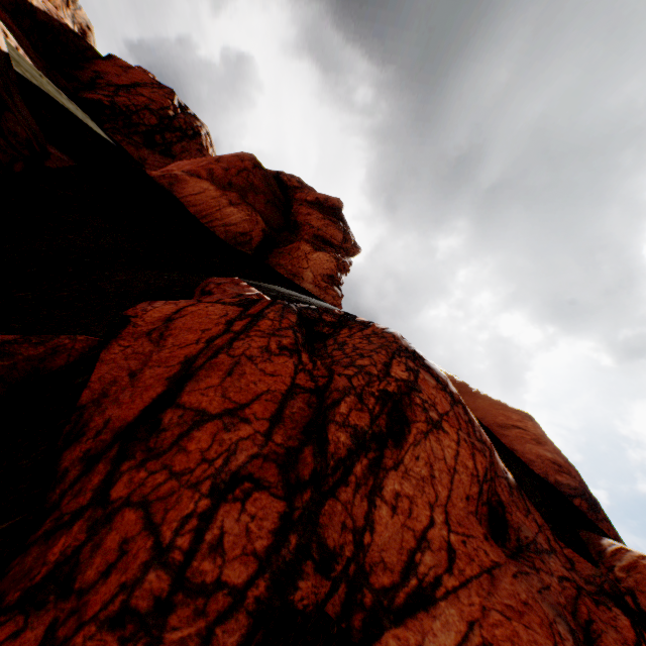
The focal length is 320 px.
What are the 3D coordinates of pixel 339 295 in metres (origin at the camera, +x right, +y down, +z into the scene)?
(0.81, -1.36, 15.80)

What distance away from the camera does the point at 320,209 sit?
20.2 meters

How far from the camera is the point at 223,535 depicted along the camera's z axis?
2.67 meters

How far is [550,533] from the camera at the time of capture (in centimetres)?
470

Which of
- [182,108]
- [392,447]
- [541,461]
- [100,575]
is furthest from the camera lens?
[182,108]

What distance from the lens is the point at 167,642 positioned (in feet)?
7.25

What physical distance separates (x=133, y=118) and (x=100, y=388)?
33191 mm

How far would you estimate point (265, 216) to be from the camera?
1894cm

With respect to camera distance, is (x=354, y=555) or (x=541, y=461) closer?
(x=354, y=555)

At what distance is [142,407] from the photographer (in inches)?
148

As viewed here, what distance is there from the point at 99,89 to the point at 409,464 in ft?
126

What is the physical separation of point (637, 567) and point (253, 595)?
5.22m

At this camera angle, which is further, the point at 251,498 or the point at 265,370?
the point at 265,370

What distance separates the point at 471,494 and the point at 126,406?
4296 millimetres

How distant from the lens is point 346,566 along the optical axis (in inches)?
118

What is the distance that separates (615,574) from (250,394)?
555 cm

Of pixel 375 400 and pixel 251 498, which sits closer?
pixel 251 498

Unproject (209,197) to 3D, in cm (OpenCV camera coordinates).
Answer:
(-585, -647, 1664)

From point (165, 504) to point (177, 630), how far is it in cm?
86

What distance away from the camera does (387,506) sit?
3418mm

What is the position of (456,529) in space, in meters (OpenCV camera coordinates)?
(1.50, 2.31, 3.62)

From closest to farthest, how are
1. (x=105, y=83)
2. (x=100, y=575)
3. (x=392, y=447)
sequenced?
(x=100, y=575) < (x=392, y=447) < (x=105, y=83)

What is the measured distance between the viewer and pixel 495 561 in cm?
355
